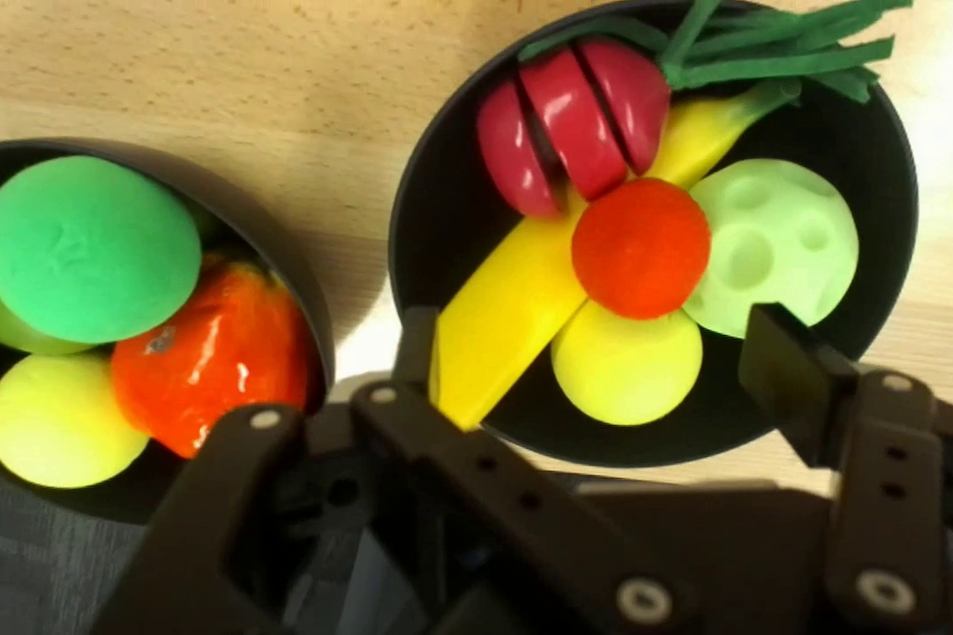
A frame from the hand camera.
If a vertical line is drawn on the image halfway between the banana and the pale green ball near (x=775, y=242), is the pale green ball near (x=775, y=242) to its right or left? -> Right.
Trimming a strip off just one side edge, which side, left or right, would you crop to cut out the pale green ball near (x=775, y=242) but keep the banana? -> Right.
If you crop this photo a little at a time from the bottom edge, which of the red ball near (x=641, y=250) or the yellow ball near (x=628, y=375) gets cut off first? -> The yellow ball.
